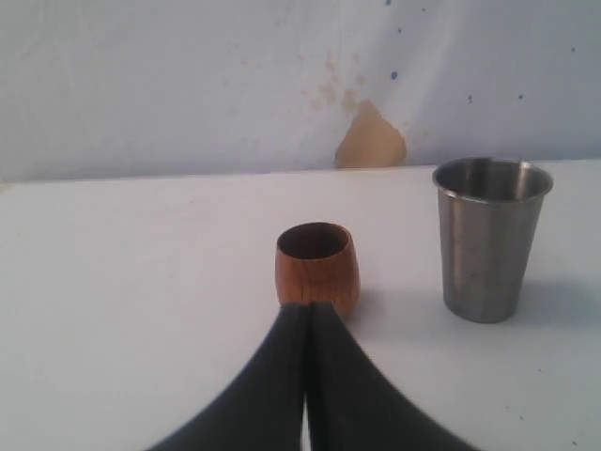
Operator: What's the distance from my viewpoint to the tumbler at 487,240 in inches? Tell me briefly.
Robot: Depth: 13.9 inches.
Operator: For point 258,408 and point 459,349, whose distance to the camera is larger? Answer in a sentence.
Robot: It's point 459,349.
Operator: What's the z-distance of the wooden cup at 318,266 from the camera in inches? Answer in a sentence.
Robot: I'd estimate 15.0 inches.
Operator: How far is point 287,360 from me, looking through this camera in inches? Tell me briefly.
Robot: Depth: 3.4 inches.
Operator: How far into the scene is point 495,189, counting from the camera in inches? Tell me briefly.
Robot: Depth: 16.4 inches.
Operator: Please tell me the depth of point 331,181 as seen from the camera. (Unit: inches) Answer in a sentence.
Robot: I'd say 28.7 inches.
